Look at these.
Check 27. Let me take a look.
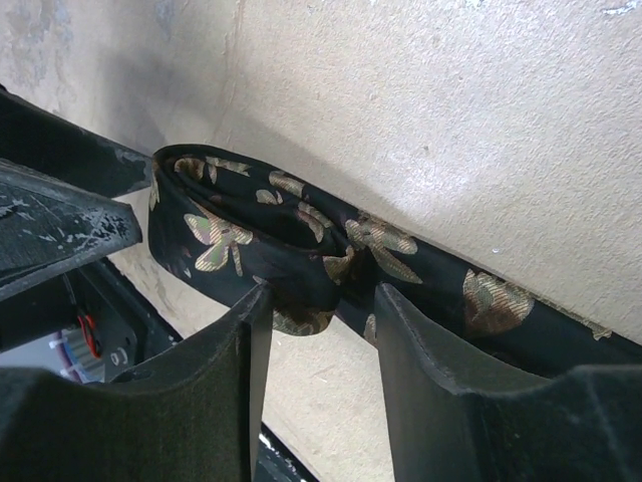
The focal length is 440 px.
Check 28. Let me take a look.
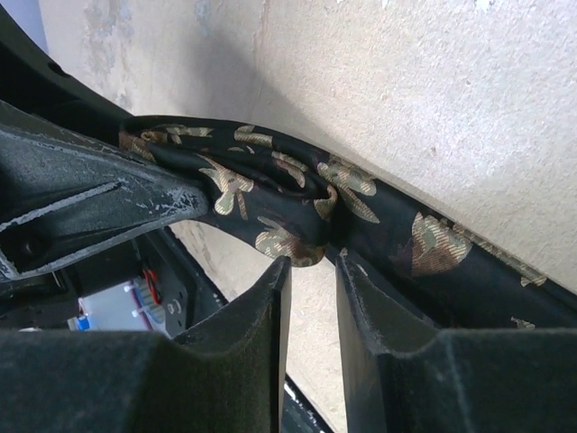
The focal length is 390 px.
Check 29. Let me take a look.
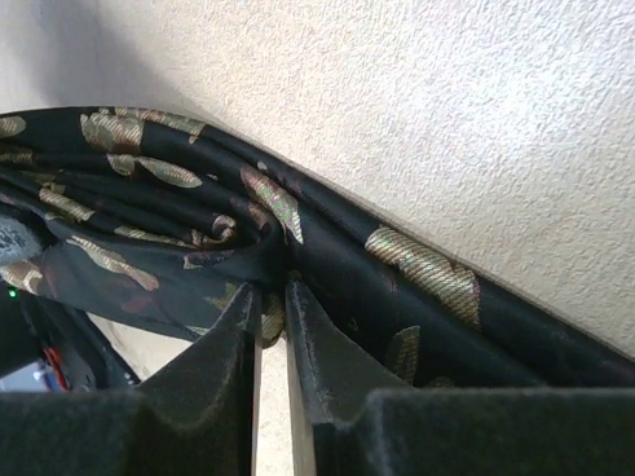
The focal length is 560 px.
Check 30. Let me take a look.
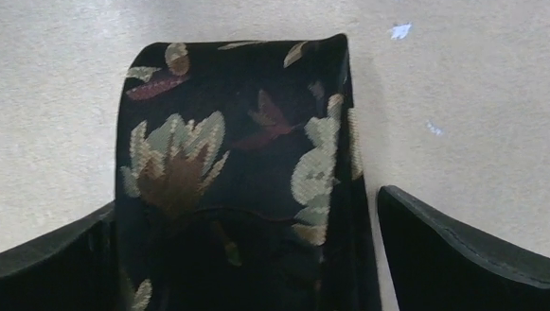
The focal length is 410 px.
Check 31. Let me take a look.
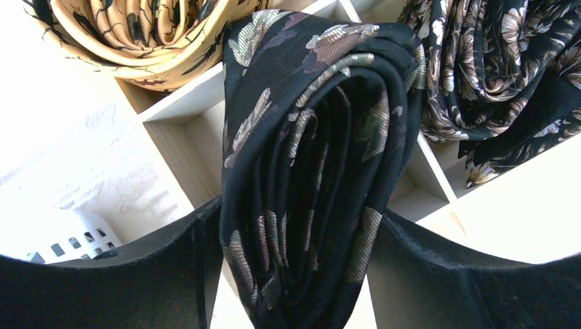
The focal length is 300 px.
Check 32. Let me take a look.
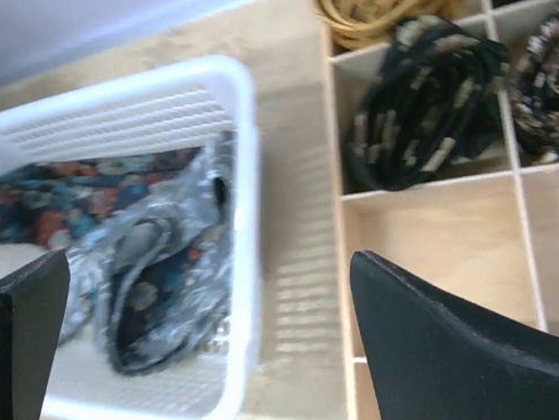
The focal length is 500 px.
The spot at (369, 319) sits 136 millimetres from the camera.
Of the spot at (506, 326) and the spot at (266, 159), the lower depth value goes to the spot at (506, 326).
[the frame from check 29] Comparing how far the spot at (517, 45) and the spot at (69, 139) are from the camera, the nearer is the spot at (517, 45).
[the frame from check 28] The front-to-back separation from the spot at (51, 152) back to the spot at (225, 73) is 59 millimetres.
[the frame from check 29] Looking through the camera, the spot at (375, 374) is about 86 millimetres away.
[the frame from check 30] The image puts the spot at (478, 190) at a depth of 154 millimetres.
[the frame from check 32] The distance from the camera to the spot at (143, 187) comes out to 476 millimetres.
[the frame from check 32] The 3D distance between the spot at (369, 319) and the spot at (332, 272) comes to 266 millimetres.
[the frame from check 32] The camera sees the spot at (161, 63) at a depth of 531 millimetres.
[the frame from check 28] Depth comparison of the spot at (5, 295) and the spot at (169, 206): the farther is the spot at (5, 295).
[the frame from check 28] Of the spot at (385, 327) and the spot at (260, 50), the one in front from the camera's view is the spot at (385, 327).
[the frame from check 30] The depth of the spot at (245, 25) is 140 millimetres.
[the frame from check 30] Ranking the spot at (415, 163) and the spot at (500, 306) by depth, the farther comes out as the spot at (415, 163).
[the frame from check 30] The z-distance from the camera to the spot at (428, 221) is 105 millimetres.
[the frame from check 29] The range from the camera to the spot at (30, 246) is 154 millimetres.
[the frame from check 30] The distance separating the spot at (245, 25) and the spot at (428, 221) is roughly 86 millimetres.
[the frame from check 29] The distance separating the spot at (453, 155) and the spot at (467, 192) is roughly 7 millimetres.
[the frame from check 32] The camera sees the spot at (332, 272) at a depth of 402 millimetres.
